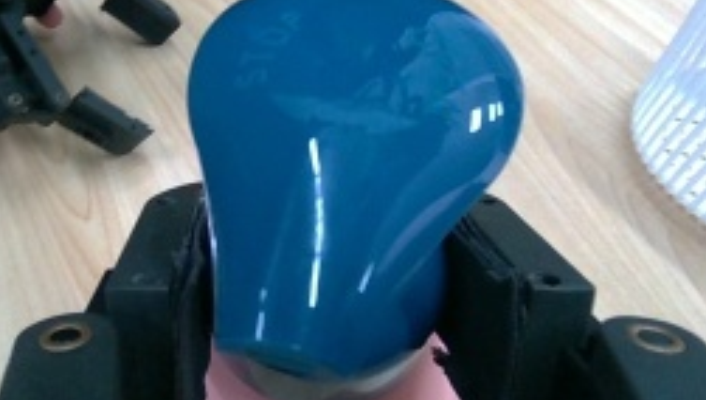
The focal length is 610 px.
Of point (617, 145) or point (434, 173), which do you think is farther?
point (617, 145)

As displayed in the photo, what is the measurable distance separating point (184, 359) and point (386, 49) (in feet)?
0.15

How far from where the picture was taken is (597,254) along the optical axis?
289 mm

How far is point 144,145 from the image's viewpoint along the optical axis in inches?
11.93

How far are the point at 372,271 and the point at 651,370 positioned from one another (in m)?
0.03

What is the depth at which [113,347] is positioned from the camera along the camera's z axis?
0.06 m

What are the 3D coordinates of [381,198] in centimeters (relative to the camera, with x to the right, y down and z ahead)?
(0.3, 0.0, 7.4)

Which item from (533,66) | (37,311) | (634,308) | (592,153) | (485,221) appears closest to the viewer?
(485,221)

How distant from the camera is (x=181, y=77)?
334 mm

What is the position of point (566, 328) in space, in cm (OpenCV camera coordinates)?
(2.5, 1.5, 7.7)

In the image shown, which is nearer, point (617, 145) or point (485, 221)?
point (485, 221)

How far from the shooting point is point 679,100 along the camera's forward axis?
0.29m

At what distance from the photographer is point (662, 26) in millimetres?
390

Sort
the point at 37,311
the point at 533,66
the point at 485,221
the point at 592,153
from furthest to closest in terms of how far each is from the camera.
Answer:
the point at 533,66
the point at 592,153
the point at 37,311
the point at 485,221

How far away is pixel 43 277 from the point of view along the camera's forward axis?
0.26 metres

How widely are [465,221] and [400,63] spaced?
28 millimetres

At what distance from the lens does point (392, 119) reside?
0.07 metres

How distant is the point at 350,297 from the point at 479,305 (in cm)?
2.1

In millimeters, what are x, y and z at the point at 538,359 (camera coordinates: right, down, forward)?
(22, 19, 78)

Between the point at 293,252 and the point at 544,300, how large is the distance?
0.03 meters

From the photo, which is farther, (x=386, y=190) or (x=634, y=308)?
(x=634, y=308)

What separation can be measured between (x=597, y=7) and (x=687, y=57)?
129 millimetres

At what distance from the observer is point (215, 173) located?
7.6cm
